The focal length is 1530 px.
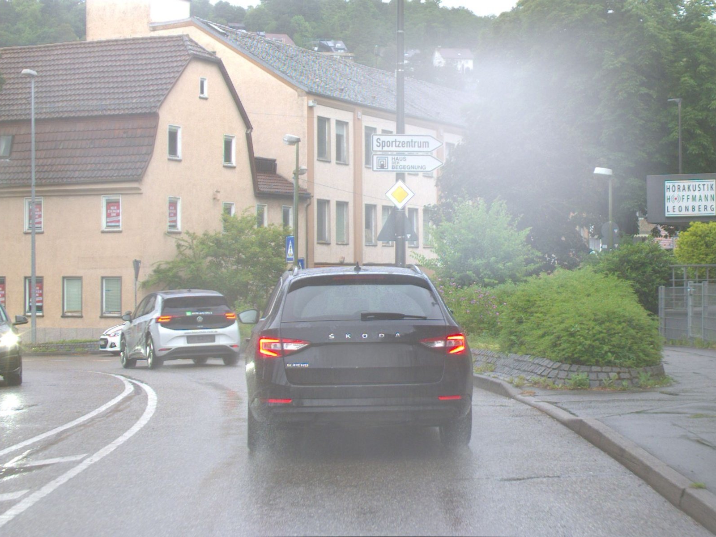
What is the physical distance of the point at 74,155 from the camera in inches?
2314

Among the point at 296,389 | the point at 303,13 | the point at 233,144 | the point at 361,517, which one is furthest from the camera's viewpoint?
the point at 233,144

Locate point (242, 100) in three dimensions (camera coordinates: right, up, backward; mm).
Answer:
(-4658, 6751, -62108)

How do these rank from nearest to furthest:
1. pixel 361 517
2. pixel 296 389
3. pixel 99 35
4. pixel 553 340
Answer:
pixel 361 517
pixel 296 389
pixel 553 340
pixel 99 35

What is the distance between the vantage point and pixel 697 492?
9.14 meters

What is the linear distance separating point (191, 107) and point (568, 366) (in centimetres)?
4266

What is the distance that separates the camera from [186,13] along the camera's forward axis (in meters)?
73.5

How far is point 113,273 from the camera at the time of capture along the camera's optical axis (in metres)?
57.6

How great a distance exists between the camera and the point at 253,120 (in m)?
62.8

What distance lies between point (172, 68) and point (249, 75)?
417 inches

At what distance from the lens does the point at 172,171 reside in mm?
57721

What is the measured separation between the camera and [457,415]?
431 inches

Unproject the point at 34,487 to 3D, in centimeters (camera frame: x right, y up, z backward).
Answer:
(-220, -148, -1047)

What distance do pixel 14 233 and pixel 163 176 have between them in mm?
6959

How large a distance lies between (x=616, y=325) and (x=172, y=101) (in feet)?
137

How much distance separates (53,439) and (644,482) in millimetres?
5624

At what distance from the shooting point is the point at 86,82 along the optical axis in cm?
6092

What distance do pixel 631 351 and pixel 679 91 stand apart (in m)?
47.1

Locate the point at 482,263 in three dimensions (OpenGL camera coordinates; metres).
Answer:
(2.59, 0.11, -32.04)

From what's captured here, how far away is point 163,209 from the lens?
57.1 m

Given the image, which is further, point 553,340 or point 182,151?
point 182,151
